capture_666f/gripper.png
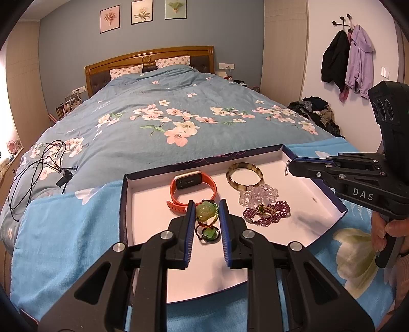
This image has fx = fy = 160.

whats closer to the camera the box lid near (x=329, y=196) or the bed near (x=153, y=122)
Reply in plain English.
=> In the comparison between the box lid near (x=329, y=196) and the bed near (x=153, y=122), the closer to the camera is the box lid.
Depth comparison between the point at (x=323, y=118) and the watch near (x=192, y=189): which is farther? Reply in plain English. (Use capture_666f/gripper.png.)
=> Of the point at (x=323, y=118) and the watch near (x=192, y=189), the one farther from the camera is the point at (x=323, y=118).
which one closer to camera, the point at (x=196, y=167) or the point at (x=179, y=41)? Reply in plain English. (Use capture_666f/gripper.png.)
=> Between the point at (x=196, y=167) and the point at (x=179, y=41), the one closer to the camera is the point at (x=196, y=167).
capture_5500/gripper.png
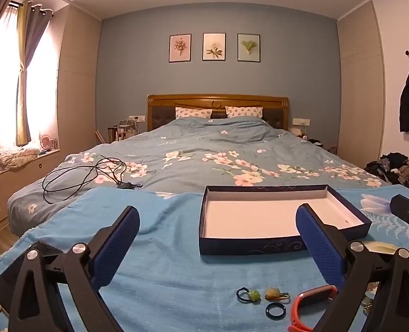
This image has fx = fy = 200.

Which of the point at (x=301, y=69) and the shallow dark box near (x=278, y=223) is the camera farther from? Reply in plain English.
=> Of the pair the point at (x=301, y=69) and the shallow dark box near (x=278, y=223), the one farther out is the point at (x=301, y=69).
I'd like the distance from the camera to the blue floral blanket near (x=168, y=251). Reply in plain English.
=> From where the picture was taken, the blue floral blanket near (x=168, y=251) is about 10.4 inches away.
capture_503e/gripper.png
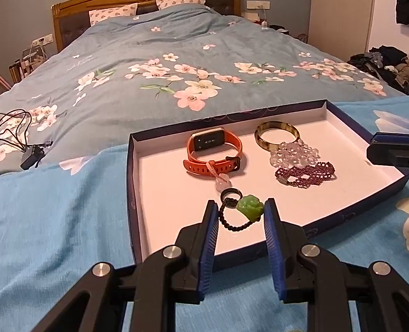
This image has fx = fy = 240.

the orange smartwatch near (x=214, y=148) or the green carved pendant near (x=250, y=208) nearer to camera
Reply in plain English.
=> Comparing the orange smartwatch near (x=214, y=148) and the green carved pendant near (x=250, y=208), the smaller distance from the camera belongs to the green carved pendant.
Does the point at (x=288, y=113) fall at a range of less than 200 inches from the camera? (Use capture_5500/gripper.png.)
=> Yes
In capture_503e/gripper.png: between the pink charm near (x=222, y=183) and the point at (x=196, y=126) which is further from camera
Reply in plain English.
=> Looking at the pink charm near (x=222, y=183) and the point at (x=196, y=126), the one further back is the point at (x=196, y=126).
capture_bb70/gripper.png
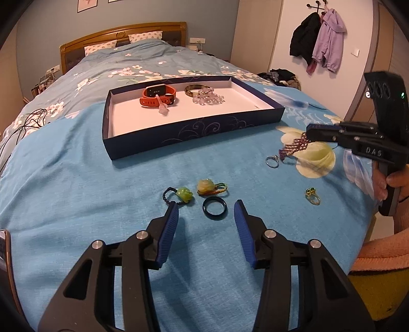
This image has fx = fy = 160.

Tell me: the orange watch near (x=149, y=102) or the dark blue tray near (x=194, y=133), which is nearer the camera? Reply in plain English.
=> Weighing the orange watch near (x=149, y=102) against the dark blue tray near (x=194, y=133) for camera distance, the nearer is the dark blue tray.
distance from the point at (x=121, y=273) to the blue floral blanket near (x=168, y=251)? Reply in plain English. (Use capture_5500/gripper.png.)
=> The estimated distance from the blue floral blanket near (x=168, y=251) to the point at (x=121, y=273) is 3.1 inches.
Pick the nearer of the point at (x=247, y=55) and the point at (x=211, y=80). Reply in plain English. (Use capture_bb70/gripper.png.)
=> Between the point at (x=247, y=55) and the point at (x=211, y=80), the one closer to the camera is the point at (x=211, y=80).
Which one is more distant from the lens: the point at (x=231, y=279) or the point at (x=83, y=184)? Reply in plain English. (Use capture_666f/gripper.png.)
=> Given the point at (x=231, y=279) and the point at (x=83, y=184), the farther one from the lens is the point at (x=83, y=184).
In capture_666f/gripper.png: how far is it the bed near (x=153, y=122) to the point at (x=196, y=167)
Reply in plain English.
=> The 3D distance between the bed near (x=153, y=122) and the point at (x=196, y=167) comes to 13.6 inches.
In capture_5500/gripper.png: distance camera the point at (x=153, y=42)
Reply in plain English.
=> Seen from the camera, the point at (x=153, y=42) lies at a depth of 87.7 inches.
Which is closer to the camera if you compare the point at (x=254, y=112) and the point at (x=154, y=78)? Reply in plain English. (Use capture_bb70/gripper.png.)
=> The nearer to the camera, of the point at (x=254, y=112) and the point at (x=154, y=78), is the point at (x=254, y=112).
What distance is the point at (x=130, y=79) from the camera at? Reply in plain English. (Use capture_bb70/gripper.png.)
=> The distance from the camera to the point at (x=130, y=79) is 19.3 inches.
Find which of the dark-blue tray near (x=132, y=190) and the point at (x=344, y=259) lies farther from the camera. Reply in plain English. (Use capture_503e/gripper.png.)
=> Of the dark-blue tray near (x=132, y=190) and the point at (x=344, y=259), the one with the larger depth is the dark-blue tray near (x=132, y=190).
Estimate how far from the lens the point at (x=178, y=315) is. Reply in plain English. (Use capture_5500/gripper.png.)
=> The camera is separated from the point at (x=178, y=315) by 6.3 inches.
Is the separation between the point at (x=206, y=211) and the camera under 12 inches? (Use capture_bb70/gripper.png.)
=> Yes
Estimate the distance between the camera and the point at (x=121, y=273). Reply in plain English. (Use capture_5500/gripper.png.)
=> Judging by eye, the point at (x=121, y=273) is 8.3 inches from the camera.
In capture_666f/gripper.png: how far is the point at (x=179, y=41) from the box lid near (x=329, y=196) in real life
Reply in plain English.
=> The point at (x=179, y=41) lies at a distance from the box lid near (x=329, y=196) of about 90.6 inches.
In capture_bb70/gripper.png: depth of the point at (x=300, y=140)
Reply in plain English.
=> The point at (x=300, y=140) sits 7.5 inches from the camera.
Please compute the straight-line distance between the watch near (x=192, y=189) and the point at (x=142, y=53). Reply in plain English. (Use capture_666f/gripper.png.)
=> The actual distance between the watch near (x=192, y=189) and the point at (x=142, y=53) is close to 83.9 inches.
